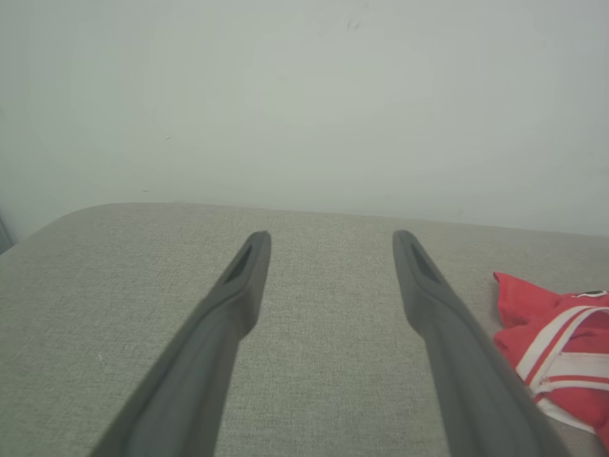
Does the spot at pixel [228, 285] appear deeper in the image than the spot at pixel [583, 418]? nope
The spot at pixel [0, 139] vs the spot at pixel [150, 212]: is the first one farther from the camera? yep
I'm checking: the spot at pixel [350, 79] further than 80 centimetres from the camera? nope
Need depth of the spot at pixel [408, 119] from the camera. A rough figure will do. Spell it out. fifty-two centimetres
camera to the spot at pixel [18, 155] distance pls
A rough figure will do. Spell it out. sixty-three centimetres
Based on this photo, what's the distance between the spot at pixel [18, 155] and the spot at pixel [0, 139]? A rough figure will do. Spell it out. four centimetres
